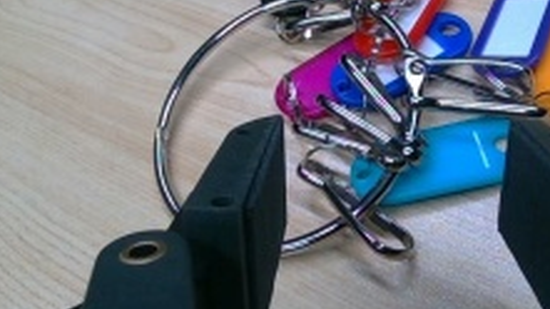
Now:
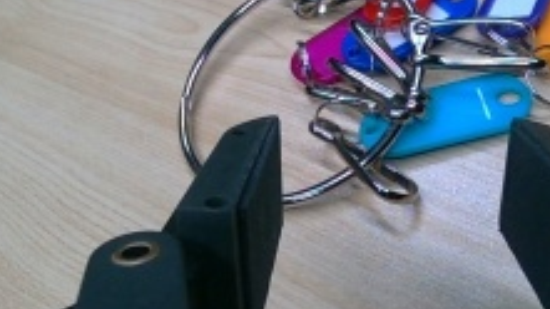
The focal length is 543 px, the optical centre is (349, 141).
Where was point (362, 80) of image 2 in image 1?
[353, 120]
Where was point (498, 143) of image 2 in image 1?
[496, 190]
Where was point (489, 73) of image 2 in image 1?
[486, 116]
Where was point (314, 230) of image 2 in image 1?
[303, 283]
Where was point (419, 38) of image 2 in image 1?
[415, 78]
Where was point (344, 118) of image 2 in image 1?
[334, 159]
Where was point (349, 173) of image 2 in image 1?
[341, 222]
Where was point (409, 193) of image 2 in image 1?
[405, 247]
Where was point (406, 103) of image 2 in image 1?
[402, 150]
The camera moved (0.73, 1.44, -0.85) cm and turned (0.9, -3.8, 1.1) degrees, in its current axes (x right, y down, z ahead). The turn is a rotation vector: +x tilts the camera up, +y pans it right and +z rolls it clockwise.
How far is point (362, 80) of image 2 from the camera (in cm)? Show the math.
Match in image 1: (353, 120)
Lens distortion: small
Without the rotation = (353, 120) rotated by (-0.9, 3.8, -1.1) degrees = (389, 128)
Parallax in y = 128 - 80 = 48 px
Pixels from centre = 128 - 141 = -13 px
Depth = (focal length * move down - pixels from centre * move ahead) / parallax = (543 * 1.44 - (-13) * (-0.85)) / 48 = (781.92 - 11.05) / 48 = 770.87 / 48 = 16.1 cm
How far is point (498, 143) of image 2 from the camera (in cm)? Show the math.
Match in image 1: (496, 190)
Lens distortion: small
Without the rotation = (496, 190) rotated by (-0.9, 3.8, -1.1) degrees = (537, 196)
Parallax in y = 196 - 143 = 53 px
Pixels from centre = 196 - 141 = 55 px
Depth = (focal length * move down - pixels from centre * move ahead) / parallax = (543 * 1.44 - 55 * (-0.85)) / 53 = (781.92 - (-46.75)) / 53 = 828.67 / 53 = 15.6 cm
